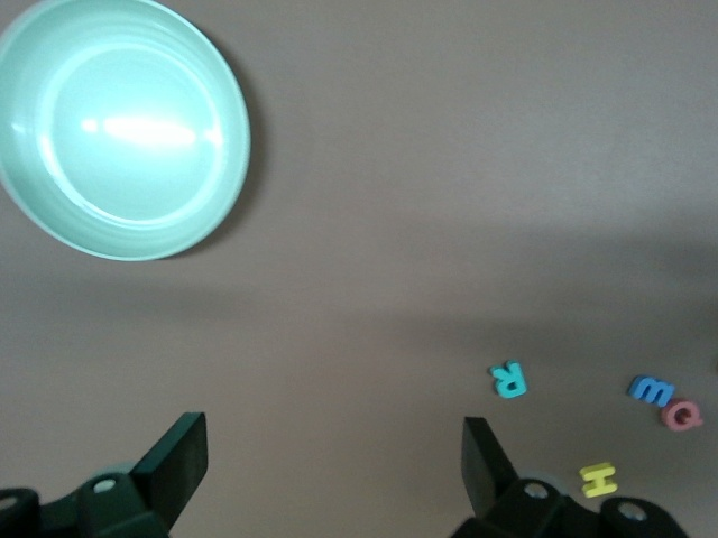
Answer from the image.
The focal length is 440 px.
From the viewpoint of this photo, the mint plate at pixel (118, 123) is 34.9cm away.
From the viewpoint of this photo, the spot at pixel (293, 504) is 43.7cm away.
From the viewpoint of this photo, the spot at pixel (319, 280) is 38.9cm away.
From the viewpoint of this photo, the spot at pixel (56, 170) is 35.3cm away.
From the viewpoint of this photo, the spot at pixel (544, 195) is 38.2cm away.
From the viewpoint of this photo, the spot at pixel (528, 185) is 37.9cm away.
